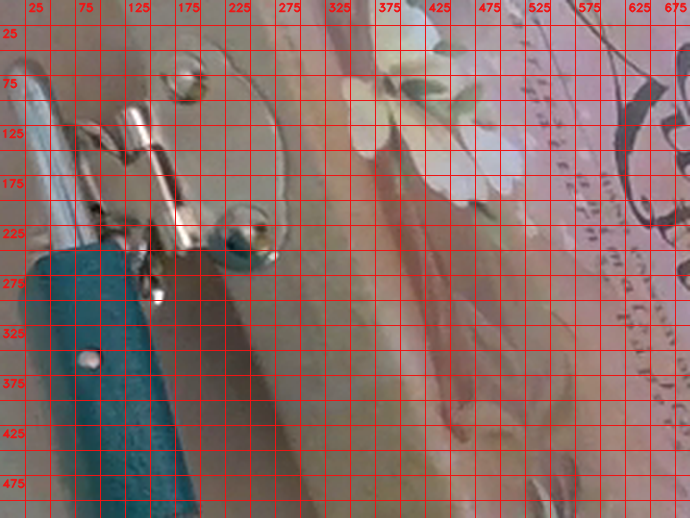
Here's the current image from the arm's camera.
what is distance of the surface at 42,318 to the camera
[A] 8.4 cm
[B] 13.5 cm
[A]
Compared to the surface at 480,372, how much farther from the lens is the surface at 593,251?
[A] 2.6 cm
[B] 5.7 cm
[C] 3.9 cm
[A]
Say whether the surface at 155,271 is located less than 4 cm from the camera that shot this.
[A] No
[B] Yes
[A]
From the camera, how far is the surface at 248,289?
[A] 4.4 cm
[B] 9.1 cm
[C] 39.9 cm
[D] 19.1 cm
[B]
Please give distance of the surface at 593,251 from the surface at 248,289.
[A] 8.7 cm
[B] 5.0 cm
[B]
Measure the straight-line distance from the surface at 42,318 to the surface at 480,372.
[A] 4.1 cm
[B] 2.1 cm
[A]
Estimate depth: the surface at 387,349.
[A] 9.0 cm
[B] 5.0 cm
[A]
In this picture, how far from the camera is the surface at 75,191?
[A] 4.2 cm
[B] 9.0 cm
[B]
